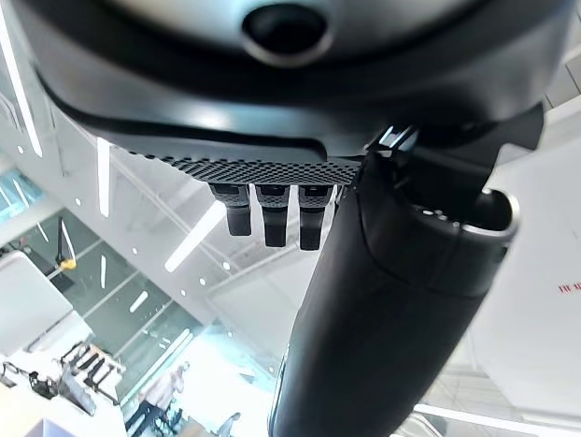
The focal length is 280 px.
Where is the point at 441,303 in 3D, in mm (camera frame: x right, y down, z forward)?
(33, 18, 60)

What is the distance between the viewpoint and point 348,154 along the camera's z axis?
0.07m

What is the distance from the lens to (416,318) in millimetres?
61

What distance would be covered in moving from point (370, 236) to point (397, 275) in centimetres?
1.0

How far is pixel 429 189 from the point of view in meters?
0.06

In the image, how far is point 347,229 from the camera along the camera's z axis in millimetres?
63

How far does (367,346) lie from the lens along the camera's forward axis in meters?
0.07

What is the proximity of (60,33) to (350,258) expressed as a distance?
0.06 meters

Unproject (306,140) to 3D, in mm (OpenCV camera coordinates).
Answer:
(4, -17, 61)

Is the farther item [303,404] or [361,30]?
[303,404]

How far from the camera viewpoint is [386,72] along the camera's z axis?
46 mm

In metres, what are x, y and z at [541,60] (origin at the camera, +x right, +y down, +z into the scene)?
(0.040, -0.025, 0.044)

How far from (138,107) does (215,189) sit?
0.07 meters

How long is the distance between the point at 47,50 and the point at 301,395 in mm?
95

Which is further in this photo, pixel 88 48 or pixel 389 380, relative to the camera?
pixel 389 380

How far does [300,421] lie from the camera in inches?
3.26

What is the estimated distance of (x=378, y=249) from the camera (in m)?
0.06

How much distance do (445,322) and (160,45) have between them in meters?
0.08

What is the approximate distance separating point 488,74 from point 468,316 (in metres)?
0.05

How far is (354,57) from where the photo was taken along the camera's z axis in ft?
0.15
